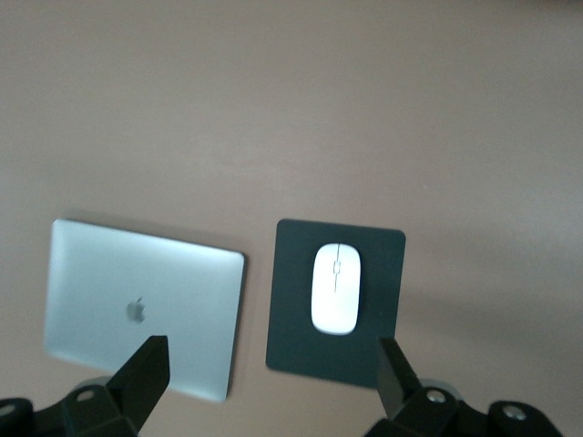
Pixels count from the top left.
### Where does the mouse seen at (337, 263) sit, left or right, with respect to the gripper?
right

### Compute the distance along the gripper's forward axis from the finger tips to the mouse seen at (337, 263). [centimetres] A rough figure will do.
27 cm

